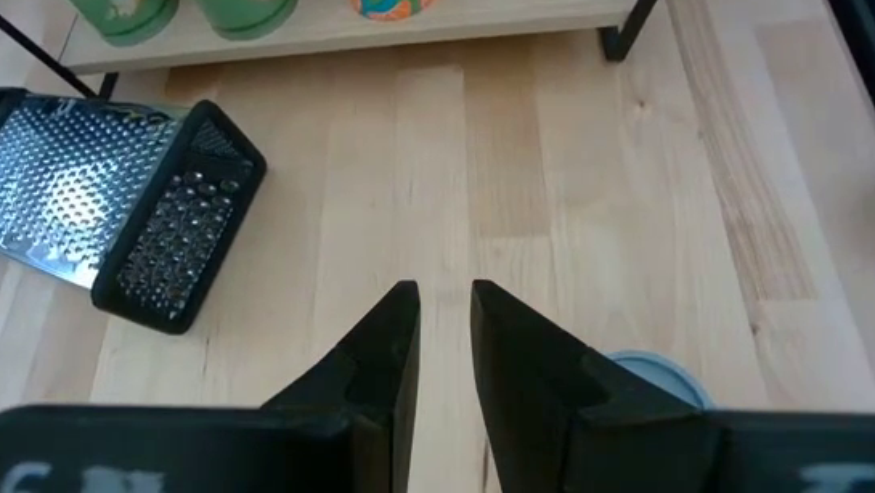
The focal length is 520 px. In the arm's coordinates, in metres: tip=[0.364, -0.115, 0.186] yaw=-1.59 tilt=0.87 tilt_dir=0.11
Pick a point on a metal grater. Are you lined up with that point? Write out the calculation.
Metal grater: at (40, 204)
Spot straight below the gripper: (467, 420)
Offset right in the picture ≈ -0.238 m
Offset up in the picture ≈ 0.112 m
Picture right, in the arm's axes = (cos(yaw), sin(yaw)) = (cos(-1.59), sin(-1.59)) = (-0.019, -1.000)
Picture up, in the arm's axes = (-sin(yaw), cos(yaw)) = (1.000, -0.019)
Move = offset right × picture right + offset up × picture up = -0.238 × (-0.019, -1.000) + 0.112 × (1.000, -0.019) = (0.117, 0.236) m
Goal = tip + move = (0.364, -0.115) + (0.117, 0.236) = (0.481, 0.121) m
Length of the move = √(0.117² + 0.236²) = 0.263 m
Lined up (within 0.02 m)? 0.263 ≥ 0.02, so no
